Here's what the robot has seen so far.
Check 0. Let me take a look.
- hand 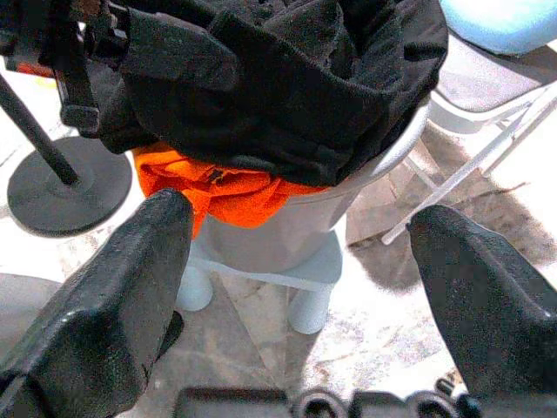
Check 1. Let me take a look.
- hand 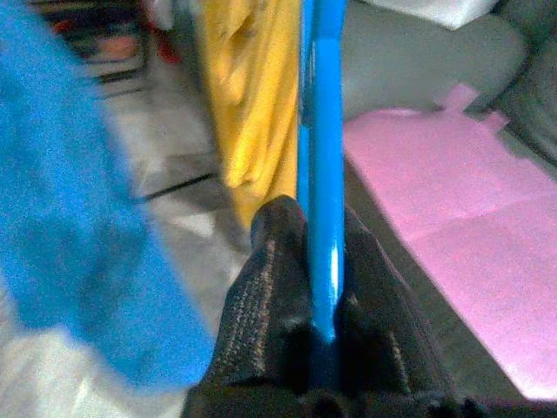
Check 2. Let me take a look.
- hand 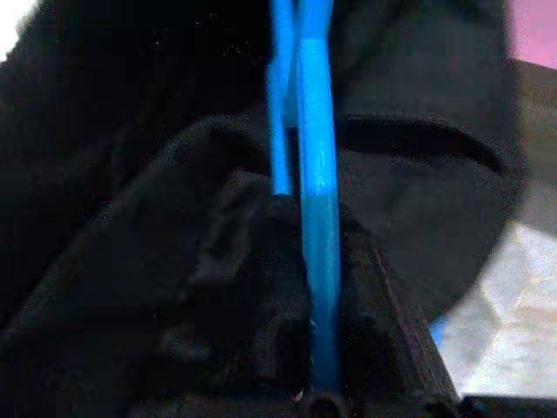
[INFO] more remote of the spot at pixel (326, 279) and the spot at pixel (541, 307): the spot at pixel (541, 307)
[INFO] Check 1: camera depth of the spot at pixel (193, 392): 57 millimetres
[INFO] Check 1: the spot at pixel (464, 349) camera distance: 483 millimetres
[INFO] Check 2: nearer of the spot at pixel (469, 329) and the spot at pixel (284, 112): the spot at pixel (284, 112)
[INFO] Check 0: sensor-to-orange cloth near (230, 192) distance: 267 millimetres
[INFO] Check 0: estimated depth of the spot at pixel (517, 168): 1056 millimetres
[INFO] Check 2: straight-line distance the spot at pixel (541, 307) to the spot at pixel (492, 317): 90 millimetres
